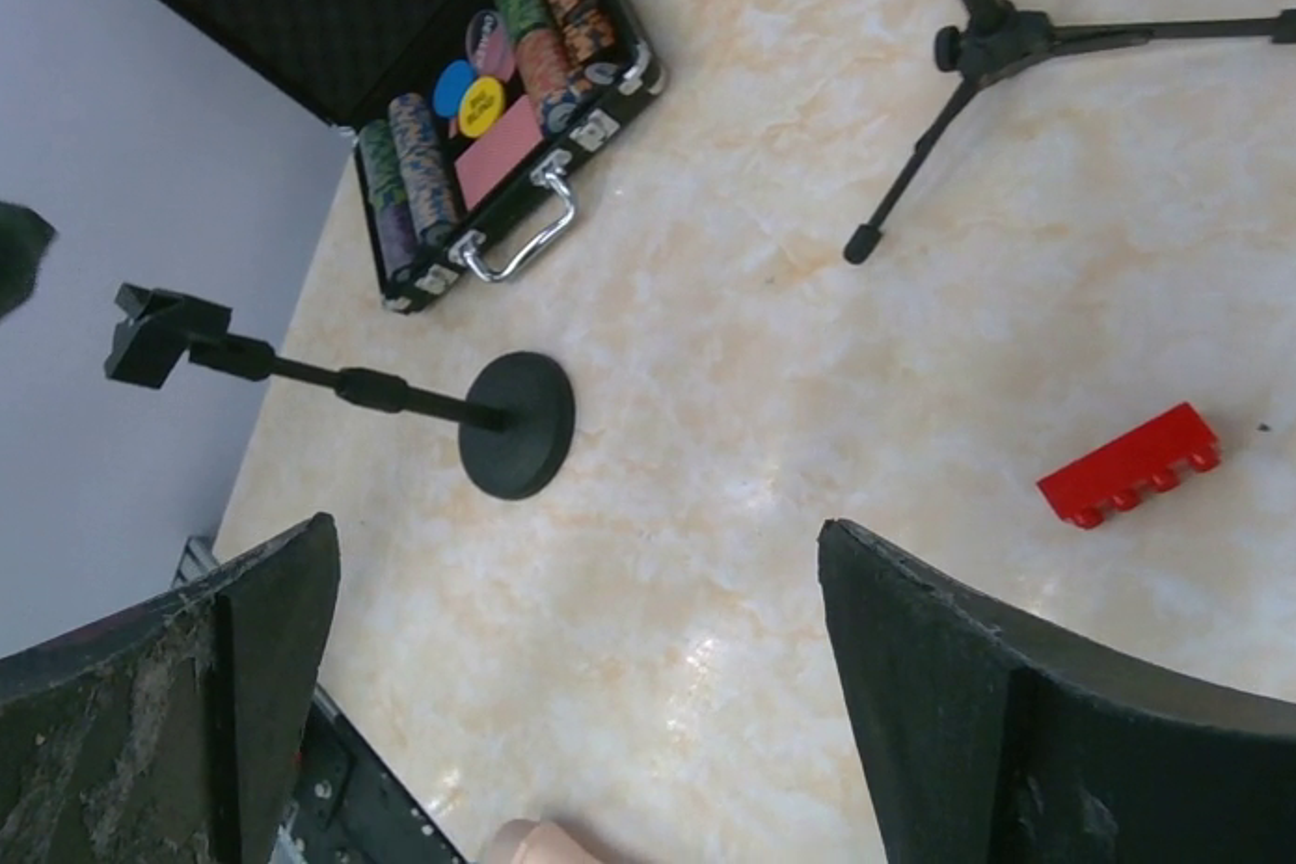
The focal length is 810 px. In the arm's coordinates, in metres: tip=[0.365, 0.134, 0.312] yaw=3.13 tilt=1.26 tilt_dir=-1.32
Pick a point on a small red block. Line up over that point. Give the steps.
Small red block: pixel (1095, 486)
Where the gripper would land: (994, 612)
Offset right in the picture ≈ 0.053 m
Offset up in the picture ≈ 0.046 m
Picture right, in the arm's axes = (cos(yaw), sin(yaw)) = (cos(3.13), sin(3.13)) = (-1.000, 0.012)
Picture up, in the arm's axes = (-sin(yaw), cos(yaw)) = (-0.012, -1.000)
Move = offset right × picture right + offset up × picture up = 0.053 × (-1.000, 0.012) + 0.046 × (-0.012, -1.000) = (-0.054, -0.045) m
Target = tip + move = (0.365, 0.134) + (-0.054, -0.045) = (0.311, 0.089) m
Distance to move = √((-0.054)² + (-0.045)²) = 0.070 m
Lined up to begin with (within 0.02 m)? 0.070 ≥ 0.02, so no
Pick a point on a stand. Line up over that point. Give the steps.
Stand: pixel (1008, 40)
Where the gripper would land: (994, 612)
Offset right in the picture ≈ 0.054 m
Offset up in the picture ≈ 0.258 m
Picture right, in the arm's axes = (cos(yaw), sin(yaw)) = (cos(3.13), sin(3.13)) = (-1.000, 0.012)
Picture up, in the arm's axes = (-sin(yaw), cos(yaw)) = (-0.012, -1.000)
Move = offset right × picture right + offset up × picture up = 0.054 × (-1.000, 0.012) + 0.258 × (-0.012, -1.000) = (-0.057, -0.257) m
Target = tip + move = (0.365, 0.134) + (-0.057, -0.257) = (0.308, -0.123) m
Distance to move = √((-0.057)² + (-0.257)²) = 0.263 m
Lined up to begin with (within 0.02 m)? 0.263 ≥ 0.02, so no
